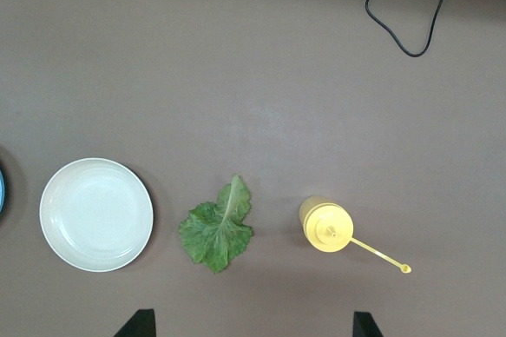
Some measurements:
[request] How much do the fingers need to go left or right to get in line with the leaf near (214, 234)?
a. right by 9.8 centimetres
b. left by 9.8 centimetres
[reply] b
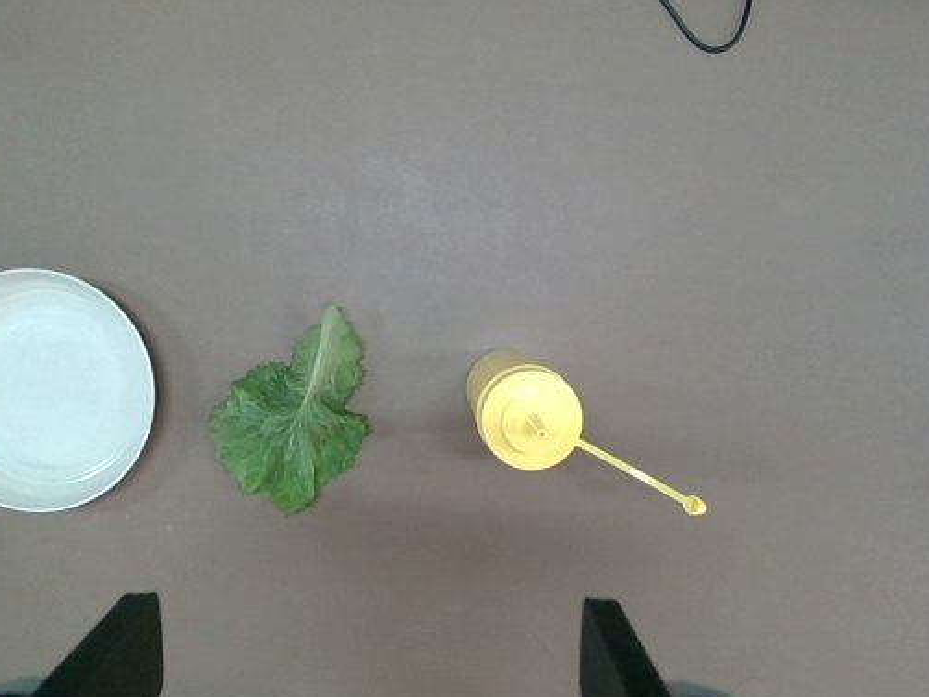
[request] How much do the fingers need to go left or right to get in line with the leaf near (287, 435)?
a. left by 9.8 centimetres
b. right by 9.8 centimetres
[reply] a
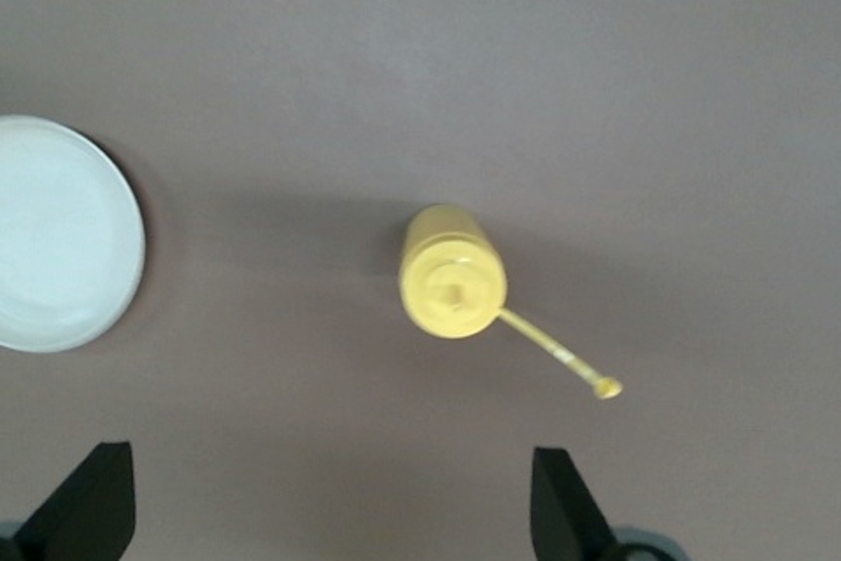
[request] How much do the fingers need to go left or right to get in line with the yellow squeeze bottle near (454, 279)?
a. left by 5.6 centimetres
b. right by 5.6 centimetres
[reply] b
